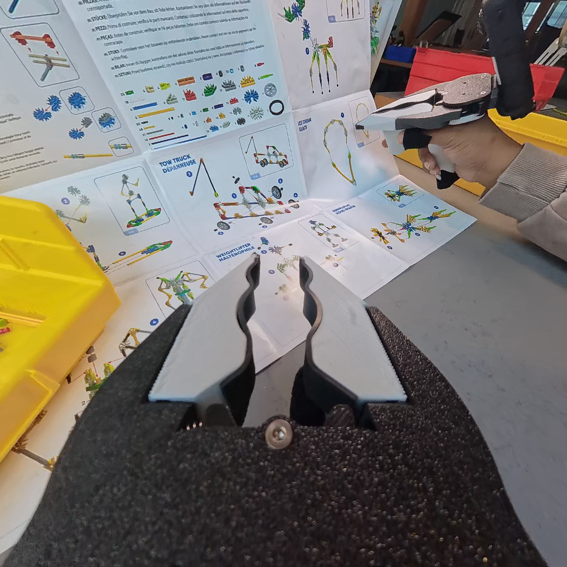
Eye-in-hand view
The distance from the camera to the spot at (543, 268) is 301 mm.
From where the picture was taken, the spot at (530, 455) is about 159 mm away.
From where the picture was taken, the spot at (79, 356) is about 156 mm away.
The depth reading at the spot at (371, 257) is 285 mm.
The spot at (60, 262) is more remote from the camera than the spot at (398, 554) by 116 mm.
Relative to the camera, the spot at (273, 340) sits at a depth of 199 mm.
